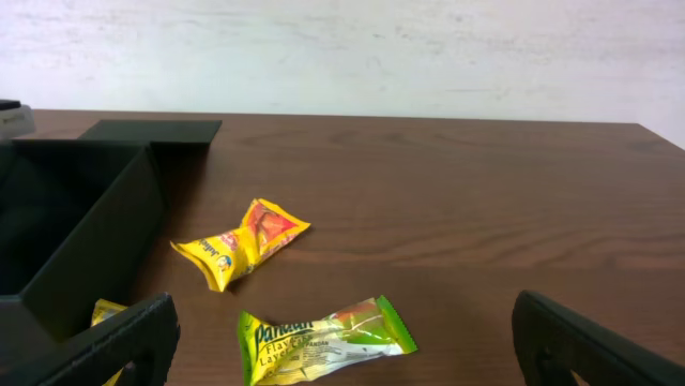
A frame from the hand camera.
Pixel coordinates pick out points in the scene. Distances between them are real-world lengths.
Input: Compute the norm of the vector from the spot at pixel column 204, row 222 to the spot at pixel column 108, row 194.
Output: Approx. 11 centimetres.
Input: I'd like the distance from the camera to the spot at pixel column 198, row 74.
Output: Approx. 58 centimetres.
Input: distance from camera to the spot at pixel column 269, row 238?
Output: Approx. 33 centimetres.
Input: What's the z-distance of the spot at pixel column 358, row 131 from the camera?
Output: Approx. 56 centimetres.
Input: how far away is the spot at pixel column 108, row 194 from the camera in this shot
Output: Approx. 27 centimetres.
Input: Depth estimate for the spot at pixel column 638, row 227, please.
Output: Approx. 38 centimetres.
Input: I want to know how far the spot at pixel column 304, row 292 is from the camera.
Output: Approx. 30 centimetres.
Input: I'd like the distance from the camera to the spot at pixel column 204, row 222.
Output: Approx. 37 centimetres.
